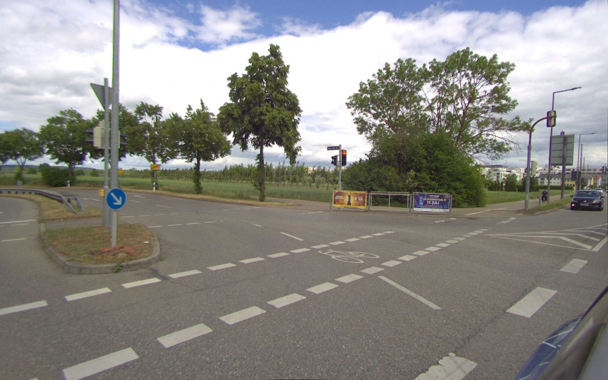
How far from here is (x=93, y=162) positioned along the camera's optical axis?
50472 millimetres

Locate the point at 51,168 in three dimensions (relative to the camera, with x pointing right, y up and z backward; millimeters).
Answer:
(-37765, 2649, -47824)

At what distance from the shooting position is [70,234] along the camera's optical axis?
7.88 m

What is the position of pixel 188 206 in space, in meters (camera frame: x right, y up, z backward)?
(-6.71, -1.20, -18.88)

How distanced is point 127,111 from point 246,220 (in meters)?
38.4

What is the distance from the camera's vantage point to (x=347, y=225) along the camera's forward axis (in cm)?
1122

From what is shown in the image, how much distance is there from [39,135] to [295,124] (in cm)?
4509

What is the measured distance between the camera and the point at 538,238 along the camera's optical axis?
908 cm

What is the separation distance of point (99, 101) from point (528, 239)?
13145 mm

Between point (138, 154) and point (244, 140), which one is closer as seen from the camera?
point (244, 140)

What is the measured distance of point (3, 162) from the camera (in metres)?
51.1

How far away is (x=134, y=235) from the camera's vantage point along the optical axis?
784 centimetres

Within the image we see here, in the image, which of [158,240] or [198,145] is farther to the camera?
[198,145]

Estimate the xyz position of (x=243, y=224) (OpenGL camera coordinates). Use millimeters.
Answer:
(-2045, -1332, -11304)

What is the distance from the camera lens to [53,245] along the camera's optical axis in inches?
264

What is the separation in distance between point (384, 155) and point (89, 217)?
19961 mm

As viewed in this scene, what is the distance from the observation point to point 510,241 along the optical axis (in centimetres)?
854

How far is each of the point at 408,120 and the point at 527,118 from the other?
10130mm

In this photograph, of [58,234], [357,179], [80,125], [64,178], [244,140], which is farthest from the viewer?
[64,178]

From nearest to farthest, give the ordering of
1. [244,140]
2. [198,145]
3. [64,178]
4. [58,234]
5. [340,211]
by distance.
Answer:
1. [58,234]
2. [340,211]
3. [244,140]
4. [198,145]
5. [64,178]

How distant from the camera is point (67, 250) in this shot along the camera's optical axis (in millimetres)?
6160

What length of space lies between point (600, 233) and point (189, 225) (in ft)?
45.1

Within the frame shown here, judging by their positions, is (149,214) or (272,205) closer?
(149,214)
